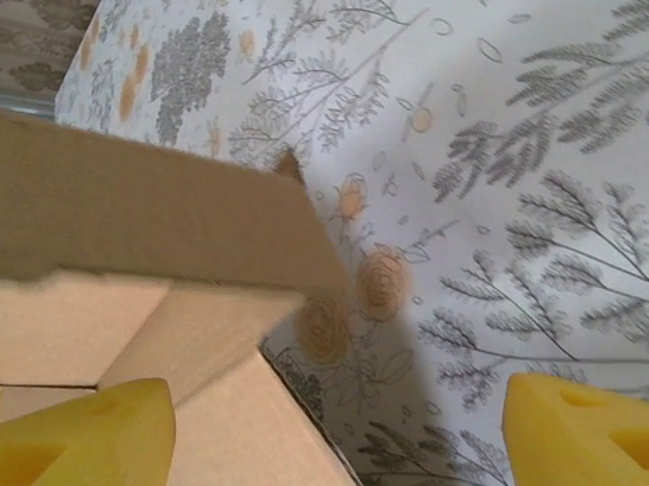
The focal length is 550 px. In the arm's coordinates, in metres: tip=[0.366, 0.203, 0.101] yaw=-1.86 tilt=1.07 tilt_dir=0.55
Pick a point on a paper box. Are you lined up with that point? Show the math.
Paper box: at (50, 316)
Where the gripper would land if lowered vertically: (598, 363)
Offset right in the image ≈ -0.170 m
Offset up in the image ≈ 0.013 m
Image right, in the arm's axes = (cos(yaw), sin(yaw)) = (cos(-1.86), sin(-1.86)) = (-0.285, -0.958)
Image up, in the arm's axes = (-sin(yaw), cos(yaw)) = (0.958, -0.285)
Move = offset right × image right + offset up × image up = -0.170 × (-0.285, -0.958) + 0.013 × (0.958, -0.285) = (0.061, 0.159) m
New position = tip + move = (0.366, 0.203) + (0.061, 0.159) = (0.427, 0.362) m
Distance to move = √(0.061² + 0.159²) = 0.170 m
Lined up (within 0.02 m)? 0.170 ≥ 0.02, so no
